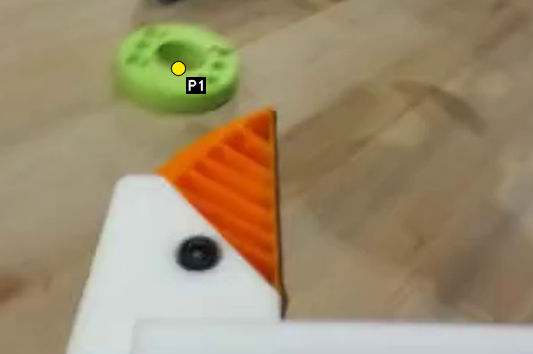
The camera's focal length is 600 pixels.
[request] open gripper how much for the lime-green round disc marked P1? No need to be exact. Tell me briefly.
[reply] The estimated width of the lime-green round disc marked P1 is 9 cm.
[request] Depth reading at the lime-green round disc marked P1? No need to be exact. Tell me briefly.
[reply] The lime-green round disc marked P1 sits 46 cm from the camera.
